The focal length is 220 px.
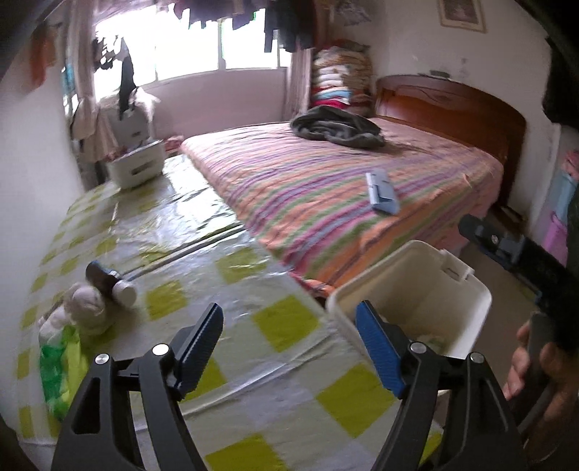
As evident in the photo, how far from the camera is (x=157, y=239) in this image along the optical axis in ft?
1.162

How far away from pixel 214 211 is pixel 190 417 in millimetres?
367

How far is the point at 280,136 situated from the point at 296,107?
1952 millimetres

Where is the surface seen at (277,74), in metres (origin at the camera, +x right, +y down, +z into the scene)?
(-0.149, -2.216, 2.243)

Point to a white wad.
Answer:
(85, 308)

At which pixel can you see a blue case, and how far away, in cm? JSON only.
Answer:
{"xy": [382, 194], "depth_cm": 37.8}

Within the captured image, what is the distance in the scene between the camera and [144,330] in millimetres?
210

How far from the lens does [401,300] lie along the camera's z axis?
32.1 cm

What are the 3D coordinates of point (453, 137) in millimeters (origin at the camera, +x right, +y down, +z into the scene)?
(1483, -980, 1410)

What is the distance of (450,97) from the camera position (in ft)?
4.273

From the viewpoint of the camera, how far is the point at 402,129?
1.477 meters

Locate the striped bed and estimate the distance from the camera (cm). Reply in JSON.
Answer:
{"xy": [326, 188], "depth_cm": 46.2}

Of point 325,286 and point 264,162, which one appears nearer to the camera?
point 325,286

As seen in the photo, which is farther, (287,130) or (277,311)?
(287,130)

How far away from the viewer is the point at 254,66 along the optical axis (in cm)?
208.7

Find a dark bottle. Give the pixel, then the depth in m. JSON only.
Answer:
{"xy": [109, 281], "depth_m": 0.223}

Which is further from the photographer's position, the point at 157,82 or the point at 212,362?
the point at 157,82

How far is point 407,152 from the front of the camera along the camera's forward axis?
815mm

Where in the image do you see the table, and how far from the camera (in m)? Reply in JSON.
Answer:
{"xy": [275, 366], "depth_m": 0.187}

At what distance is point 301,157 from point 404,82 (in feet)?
6.878

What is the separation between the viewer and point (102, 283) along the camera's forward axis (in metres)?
0.220

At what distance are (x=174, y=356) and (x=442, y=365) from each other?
0.341ft
